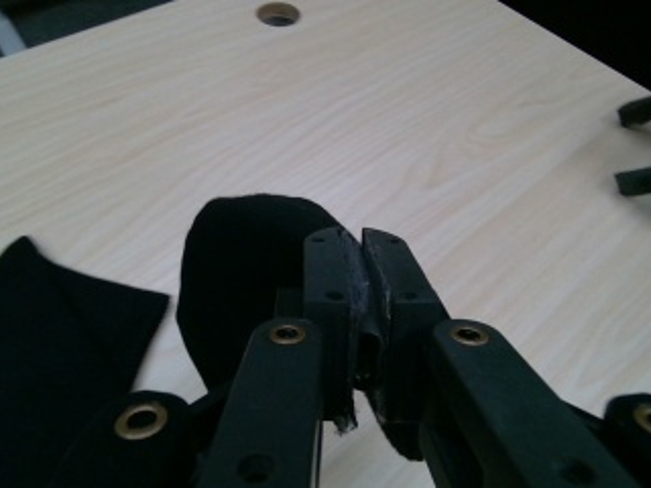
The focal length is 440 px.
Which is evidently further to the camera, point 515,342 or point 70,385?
point 515,342

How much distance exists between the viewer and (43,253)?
308mm

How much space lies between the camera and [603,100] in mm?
470

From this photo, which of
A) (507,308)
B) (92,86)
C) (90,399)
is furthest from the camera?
(92,86)

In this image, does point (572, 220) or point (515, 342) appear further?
point (572, 220)

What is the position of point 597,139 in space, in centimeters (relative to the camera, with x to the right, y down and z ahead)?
(26.4, -10.2, 43.5)

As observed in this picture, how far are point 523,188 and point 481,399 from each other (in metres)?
0.368

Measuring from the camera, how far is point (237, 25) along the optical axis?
1.569 ft

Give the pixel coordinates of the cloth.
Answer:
(232, 275)

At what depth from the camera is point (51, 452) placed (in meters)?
0.242

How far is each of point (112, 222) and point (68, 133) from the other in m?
0.109

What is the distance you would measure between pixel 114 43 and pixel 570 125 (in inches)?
18.33

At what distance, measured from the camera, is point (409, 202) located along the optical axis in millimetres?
367

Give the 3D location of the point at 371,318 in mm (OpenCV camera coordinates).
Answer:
(9, 15, 88)

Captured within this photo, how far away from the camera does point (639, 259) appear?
36.0 cm

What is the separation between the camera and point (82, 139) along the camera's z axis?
14.52 inches

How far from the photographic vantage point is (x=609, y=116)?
457mm

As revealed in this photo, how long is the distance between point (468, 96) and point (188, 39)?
11.65 inches
